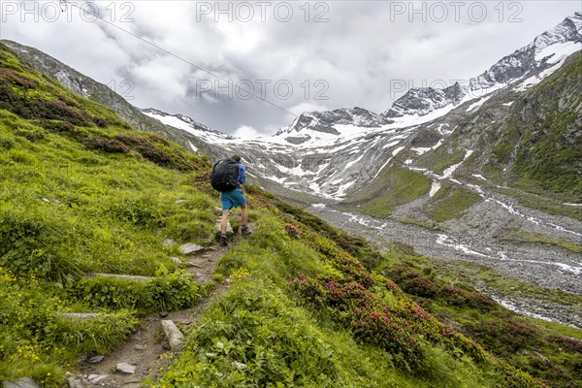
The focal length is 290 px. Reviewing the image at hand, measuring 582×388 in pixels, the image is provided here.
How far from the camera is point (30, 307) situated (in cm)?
488

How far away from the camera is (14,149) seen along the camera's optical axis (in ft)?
39.9

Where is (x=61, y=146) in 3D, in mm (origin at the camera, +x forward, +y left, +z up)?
(16375, 12735, 2612)

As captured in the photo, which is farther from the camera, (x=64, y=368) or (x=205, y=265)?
(x=205, y=265)

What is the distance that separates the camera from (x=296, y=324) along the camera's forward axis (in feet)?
18.6

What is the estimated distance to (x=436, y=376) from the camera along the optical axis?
25.5 feet

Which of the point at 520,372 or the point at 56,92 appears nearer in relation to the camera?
the point at 520,372

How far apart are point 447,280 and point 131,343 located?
26504 millimetres

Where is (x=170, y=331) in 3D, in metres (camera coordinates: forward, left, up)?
(5.51, 2.26, -2.56)

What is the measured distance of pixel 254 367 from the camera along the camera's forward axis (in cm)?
455

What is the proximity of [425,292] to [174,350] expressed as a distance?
1888 cm

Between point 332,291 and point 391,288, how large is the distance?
6491mm

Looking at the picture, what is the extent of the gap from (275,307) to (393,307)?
623 cm

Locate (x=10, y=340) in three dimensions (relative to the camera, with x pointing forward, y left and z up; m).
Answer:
(4.08, 3.89, -2.03)

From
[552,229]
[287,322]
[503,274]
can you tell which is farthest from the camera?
[552,229]

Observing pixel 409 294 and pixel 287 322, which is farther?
pixel 409 294

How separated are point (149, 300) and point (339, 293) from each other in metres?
5.17

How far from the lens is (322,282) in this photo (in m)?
9.14

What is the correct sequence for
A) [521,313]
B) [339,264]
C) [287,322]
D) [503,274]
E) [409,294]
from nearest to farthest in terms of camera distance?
[287,322] < [339,264] < [409,294] < [521,313] < [503,274]

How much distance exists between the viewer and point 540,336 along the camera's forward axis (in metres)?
17.3

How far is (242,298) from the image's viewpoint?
6.07 m

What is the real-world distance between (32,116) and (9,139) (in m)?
8.90

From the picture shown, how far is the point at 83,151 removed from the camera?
1708cm
